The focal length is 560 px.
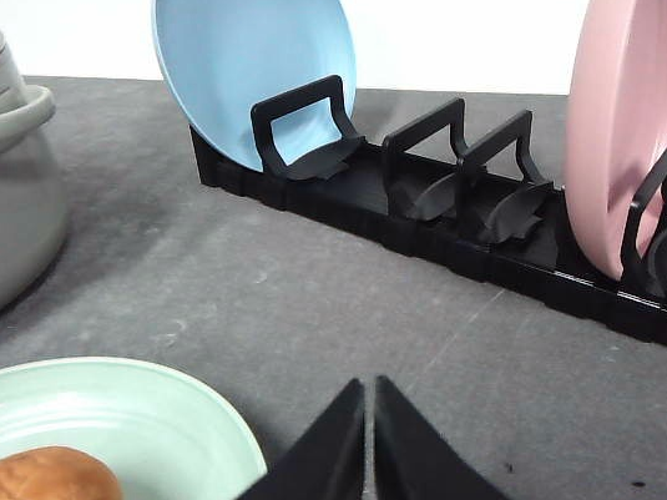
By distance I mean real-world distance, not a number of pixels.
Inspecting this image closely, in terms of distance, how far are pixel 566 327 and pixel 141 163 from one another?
0.408 meters

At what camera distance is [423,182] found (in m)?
0.477

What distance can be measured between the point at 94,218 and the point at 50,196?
97mm

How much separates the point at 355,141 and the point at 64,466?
374mm

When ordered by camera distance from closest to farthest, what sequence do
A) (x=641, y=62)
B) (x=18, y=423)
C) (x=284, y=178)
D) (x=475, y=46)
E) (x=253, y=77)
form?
(x=18, y=423)
(x=641, y=62)
(x=284, y=178)
(x=253, y=77)
(x=475, y=46)

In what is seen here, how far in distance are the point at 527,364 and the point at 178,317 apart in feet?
0.666

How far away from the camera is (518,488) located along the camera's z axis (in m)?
0.234

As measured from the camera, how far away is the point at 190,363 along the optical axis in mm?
310

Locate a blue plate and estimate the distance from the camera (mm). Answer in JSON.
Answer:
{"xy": [254, 64], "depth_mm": 485}

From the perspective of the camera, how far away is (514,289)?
34.8 cm

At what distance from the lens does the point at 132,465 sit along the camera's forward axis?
25.0 cm

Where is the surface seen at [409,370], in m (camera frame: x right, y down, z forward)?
(0.040, 0.064, 0.295)

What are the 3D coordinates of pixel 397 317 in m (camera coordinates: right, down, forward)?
(0.038, 0.040, 0.333)

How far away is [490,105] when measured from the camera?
651 mm

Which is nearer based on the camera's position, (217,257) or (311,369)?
(311,369)

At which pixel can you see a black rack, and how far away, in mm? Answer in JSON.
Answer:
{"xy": [455, 231], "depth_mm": 371}

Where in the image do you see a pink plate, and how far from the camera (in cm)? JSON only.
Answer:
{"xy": [631, 114], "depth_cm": 34.8}

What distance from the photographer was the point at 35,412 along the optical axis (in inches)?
10.57

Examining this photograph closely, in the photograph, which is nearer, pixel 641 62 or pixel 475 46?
pixel 641 62

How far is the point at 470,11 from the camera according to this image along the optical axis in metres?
0.647
